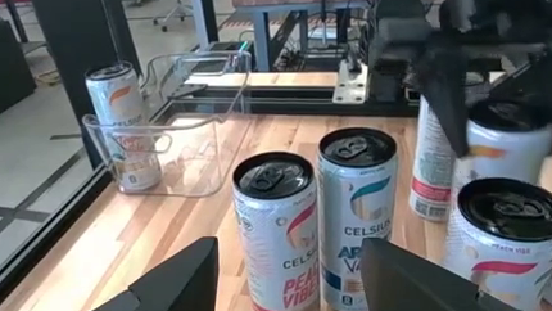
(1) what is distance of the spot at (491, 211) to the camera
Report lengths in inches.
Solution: About 9.1 inches.
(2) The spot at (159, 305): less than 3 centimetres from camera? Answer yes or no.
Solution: No.
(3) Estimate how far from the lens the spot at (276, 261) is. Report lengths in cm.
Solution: About 28.1 centimetres.
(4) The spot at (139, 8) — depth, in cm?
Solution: About 486.5 centimetres.
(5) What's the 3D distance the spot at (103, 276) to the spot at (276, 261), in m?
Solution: About 0.234 metres.
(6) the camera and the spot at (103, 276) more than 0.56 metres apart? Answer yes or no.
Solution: No.
